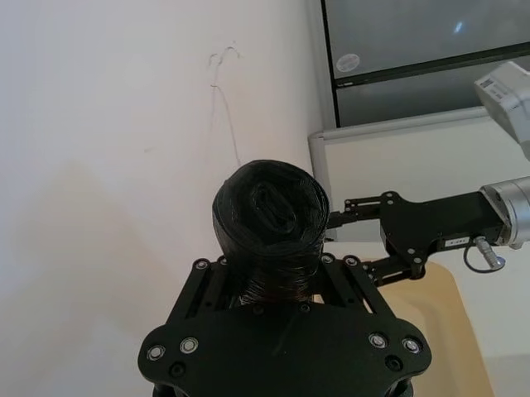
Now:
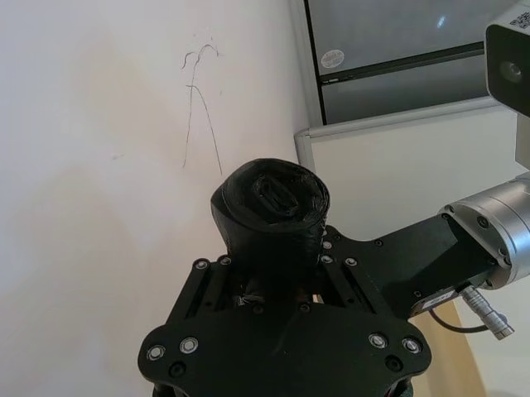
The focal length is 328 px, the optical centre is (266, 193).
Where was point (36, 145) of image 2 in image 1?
[81, 135]
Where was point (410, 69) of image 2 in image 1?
[425, 74]
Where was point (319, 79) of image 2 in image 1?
[334, 83]
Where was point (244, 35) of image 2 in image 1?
[263, 38]
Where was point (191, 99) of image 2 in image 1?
[214, 98]
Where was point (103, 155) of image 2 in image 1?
[136, 146]
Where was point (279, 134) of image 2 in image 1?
[293, 135]
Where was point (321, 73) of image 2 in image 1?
[336, 76]
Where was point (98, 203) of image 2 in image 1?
[131, 191]
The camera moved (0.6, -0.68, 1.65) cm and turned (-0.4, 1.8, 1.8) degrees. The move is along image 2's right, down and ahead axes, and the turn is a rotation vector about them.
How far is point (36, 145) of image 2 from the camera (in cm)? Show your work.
Same point in image 1: (81, 135)
Lens distortion: small
With the camera's turn undone = (81, 135) rotated by (0.4, -1.8, -1.8) degrees = (65, 138)
Parallax in x = 65 − 36 = 29 px
Pixels from centre = 65 − 266 = -201 px
Depth = (focal length × move right − pixels from centre × move ahead) ÷ parallax = (328 × 0.6 − (-201) × 1.65) ÷ 29 = (196.8 − (-331.65)) ÷ 29 = 528.45 ÷ 29 = 18.2 cm
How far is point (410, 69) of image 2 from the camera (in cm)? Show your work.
Same point in image 1: (425, 74)
Lens distortion: small
With the camera's turn undone = (425, 74) rotated by (0.4, -1.8, -1.8) degrees = (409, 68)
Parallax in x = 409 − 410 = -1 px, too small to triangulate
Depth by eye ≈ 110.0 cm
